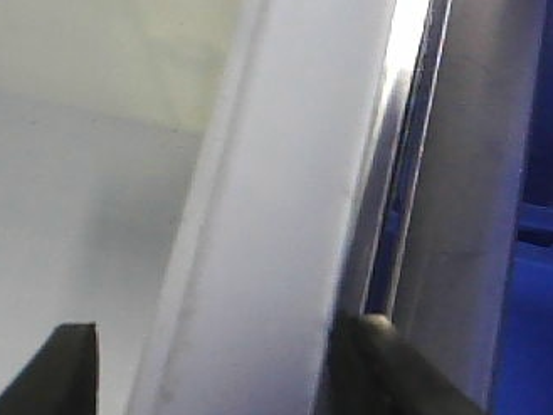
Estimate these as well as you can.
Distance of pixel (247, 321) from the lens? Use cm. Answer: Roughly 8.9 centimetres.
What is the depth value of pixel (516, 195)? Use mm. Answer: Roughly 295 millimetres.
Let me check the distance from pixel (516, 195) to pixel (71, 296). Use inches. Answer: Roughly 6.4 inches.
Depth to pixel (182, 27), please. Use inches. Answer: Roughly 10.1 inches.
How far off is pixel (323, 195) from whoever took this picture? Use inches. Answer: Roughly 4.6 inches.
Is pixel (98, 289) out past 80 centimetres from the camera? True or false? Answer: False.
